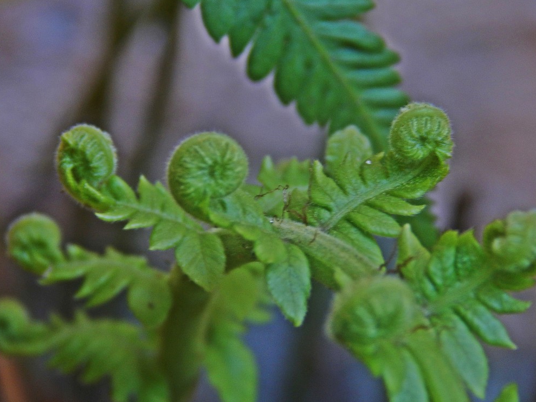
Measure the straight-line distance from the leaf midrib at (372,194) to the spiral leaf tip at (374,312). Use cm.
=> Approx. 2.4 cm
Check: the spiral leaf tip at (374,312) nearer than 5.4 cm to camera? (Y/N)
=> N
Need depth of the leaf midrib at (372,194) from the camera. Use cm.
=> Approx. 13.1 cm
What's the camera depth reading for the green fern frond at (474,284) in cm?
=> Approx. 12.7 cm
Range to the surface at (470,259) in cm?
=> Approx. 12.7 cm
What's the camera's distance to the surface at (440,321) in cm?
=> Approx. 12.6 cm
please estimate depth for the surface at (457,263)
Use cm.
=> Approx. 12.7 cm
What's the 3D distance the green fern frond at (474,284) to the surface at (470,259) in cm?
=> Approx. 0.3 cm
